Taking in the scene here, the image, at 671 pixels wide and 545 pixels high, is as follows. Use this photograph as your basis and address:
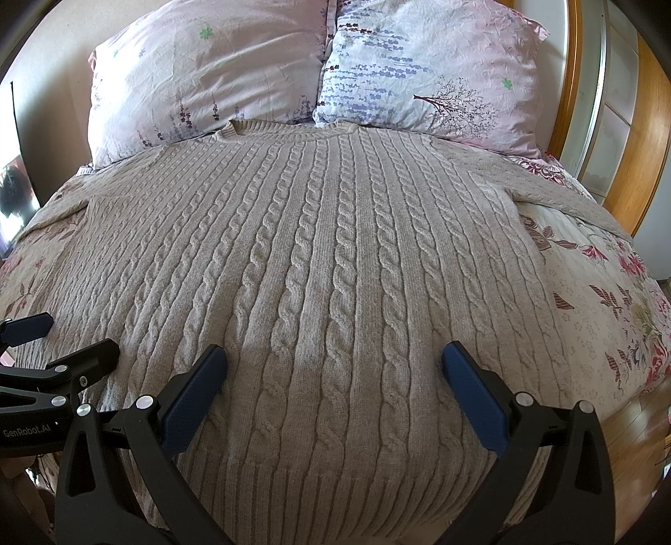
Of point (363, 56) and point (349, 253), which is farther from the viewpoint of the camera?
point (363, 56)

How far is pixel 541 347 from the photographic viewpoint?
0.10 metres

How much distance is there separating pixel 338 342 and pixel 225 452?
0.07 metres

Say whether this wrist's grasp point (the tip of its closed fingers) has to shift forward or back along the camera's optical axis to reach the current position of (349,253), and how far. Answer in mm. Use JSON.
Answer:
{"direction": "forward", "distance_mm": 21}

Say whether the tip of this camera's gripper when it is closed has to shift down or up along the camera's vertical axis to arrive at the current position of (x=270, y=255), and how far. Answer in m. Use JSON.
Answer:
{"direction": "up", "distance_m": 0.047}

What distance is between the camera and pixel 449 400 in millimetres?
92

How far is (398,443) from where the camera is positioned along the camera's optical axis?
0.08m

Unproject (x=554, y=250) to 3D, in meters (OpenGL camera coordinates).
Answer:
(0.194, 0.019, -0.167)

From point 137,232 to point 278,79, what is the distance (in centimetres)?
31.7

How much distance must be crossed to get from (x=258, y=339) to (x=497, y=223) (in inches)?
7.42

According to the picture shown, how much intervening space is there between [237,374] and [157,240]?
0.13 meters

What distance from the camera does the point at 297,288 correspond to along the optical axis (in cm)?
13.2

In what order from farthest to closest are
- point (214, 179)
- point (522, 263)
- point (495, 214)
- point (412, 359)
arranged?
point (214, 179)
point (495, 214)
point (522, 263)
point (412, 359)

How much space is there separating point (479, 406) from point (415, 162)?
254mm

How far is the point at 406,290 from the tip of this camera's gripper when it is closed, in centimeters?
4.6

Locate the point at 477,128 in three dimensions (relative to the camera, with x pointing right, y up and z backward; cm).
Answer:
(22.3, 22.3, -31.1)

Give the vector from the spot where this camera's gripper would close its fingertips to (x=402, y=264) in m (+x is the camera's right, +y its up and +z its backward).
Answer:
(0.038, 0.041, -0.016)

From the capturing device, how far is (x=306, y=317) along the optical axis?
120 millimetres

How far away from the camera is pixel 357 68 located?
0.30m

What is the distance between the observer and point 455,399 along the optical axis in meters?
0.09

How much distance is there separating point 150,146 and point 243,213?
372 mm

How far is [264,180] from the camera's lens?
22.2 centimetres

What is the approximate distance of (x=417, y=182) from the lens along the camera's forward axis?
221mm

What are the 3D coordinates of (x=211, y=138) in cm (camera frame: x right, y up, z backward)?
(-19.9, 21.8, -34.6)

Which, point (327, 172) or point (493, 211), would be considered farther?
point (327, 172)

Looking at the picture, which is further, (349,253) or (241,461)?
(349,253)

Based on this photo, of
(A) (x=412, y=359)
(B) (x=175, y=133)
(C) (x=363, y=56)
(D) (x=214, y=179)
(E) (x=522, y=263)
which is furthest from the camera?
(B) (x=175, y=133)
